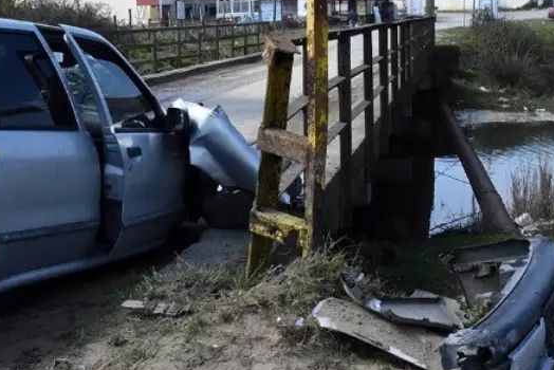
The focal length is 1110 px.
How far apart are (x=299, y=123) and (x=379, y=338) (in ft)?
26.6

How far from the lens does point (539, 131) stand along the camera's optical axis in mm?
25374

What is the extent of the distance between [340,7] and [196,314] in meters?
60.0

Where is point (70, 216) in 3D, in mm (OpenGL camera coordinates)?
(-1068, -161, -5647)

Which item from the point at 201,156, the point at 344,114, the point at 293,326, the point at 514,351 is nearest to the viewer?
the point at 514,351

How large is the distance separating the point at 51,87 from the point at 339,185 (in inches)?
115

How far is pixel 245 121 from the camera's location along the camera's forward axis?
15356 millimetres

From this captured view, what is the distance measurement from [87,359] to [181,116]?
2.48m

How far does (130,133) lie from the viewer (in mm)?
6294

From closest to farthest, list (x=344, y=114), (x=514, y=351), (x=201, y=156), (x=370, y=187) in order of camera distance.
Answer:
(x=514, y=351), (x=201, y=156), (x=344, y=114), (x=370, y=187)

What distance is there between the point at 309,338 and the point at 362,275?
86 centimetres

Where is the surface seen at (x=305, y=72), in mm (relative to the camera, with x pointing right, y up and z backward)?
(146, 599, -5947)

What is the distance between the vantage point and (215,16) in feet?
261

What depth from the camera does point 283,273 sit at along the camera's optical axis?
529cm

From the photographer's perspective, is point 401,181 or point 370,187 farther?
point 401,181

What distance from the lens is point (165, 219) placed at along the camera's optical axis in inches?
265

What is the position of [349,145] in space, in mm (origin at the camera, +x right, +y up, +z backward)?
(550, 303, -8591)

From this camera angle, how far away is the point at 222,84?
23.6m

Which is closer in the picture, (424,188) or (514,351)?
(514,351)

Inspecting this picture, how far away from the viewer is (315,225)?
579 cm

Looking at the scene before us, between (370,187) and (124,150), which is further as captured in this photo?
(370,187)

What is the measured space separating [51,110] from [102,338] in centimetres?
136

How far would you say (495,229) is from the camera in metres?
11.9
